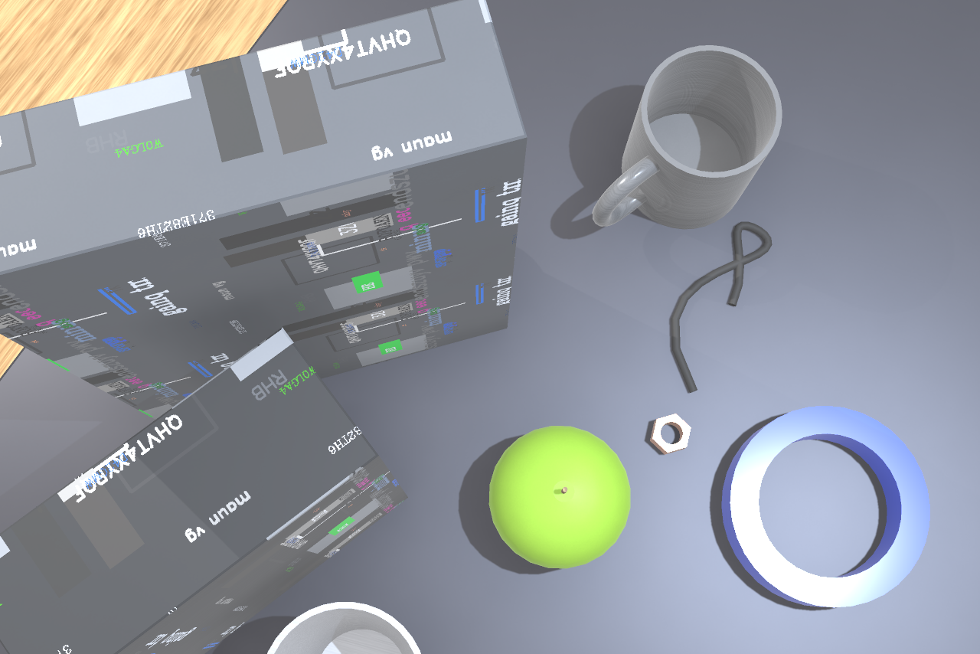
1. Please give distance of the mug near (x=700, y=132) from the spot at pixel (x=612, y=494). (in centimeters)
23.0
2. Give the depth of the nut near (x=680, y=426) relative to the camera. (in centimeters)
68.0
3. Depth to the mug near (x=700, y=132), please. (in centimeters)
72.2
4. I want to know how far the spot at pixel (x=612, y=494) is from the camera. (in centimeters)
62.1
5. For this image, determine the depth of the spot at pixel (x=356, y=21). (in centimeters)
74.0
